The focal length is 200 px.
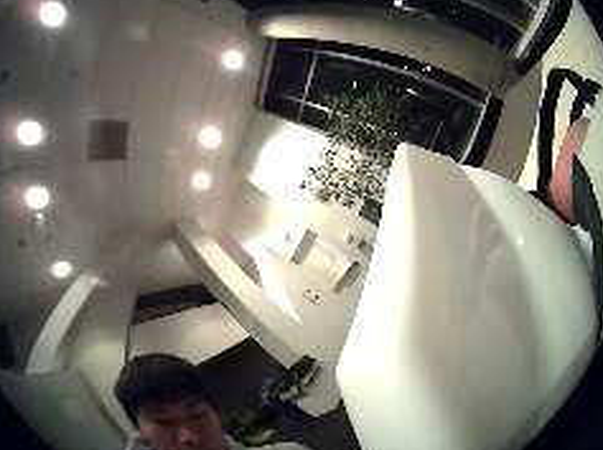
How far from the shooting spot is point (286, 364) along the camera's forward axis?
2774 mm

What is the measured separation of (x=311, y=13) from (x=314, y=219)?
3163mm

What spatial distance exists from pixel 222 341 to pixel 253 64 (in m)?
6.145

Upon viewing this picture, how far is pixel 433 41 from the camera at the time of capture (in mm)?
1206

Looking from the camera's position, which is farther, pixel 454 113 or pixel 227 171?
pixel 227 171

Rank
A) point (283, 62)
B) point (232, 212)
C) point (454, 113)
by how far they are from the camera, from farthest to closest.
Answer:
point (232, 212), point (283, 62), point (454, 113)

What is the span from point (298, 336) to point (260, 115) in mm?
3946

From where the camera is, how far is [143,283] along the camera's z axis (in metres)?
3.861

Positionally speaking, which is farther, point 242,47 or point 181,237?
point 181,237

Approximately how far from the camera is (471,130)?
211.1 cm

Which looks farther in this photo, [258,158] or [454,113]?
[258,158]

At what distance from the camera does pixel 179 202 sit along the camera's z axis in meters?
3.468

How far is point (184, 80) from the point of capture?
2.083m

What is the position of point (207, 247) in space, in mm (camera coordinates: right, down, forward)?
(-1781, 482, 3562)

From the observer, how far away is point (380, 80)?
8.059ft

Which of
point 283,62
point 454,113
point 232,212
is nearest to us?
point 454,113

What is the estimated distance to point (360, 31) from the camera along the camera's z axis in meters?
1.516

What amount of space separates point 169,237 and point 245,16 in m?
4.504

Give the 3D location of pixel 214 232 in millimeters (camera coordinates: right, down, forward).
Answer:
(-2213, 246, 4847)

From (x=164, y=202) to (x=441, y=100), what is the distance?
506.1 centimetres

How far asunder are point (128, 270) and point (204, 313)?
2298mm

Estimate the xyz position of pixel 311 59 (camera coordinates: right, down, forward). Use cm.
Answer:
(20.5, -298.8, 278.5)

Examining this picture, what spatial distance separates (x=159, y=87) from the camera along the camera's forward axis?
188.8 cm
